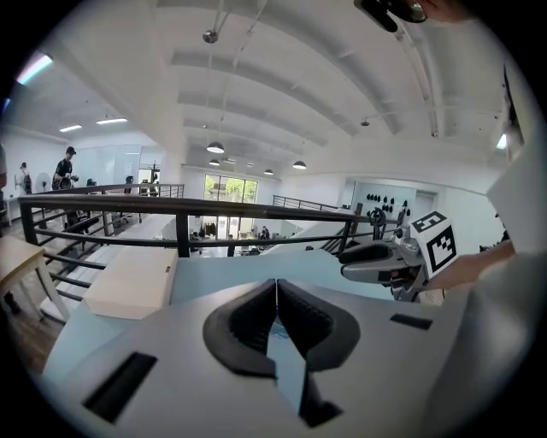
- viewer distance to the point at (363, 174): 143.0 inches
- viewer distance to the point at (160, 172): 130.2 inches
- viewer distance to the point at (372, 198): 185.6 inches
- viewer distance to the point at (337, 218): 42.4 inches
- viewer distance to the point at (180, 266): 17.6 inches
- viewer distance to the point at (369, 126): 111.4 inches
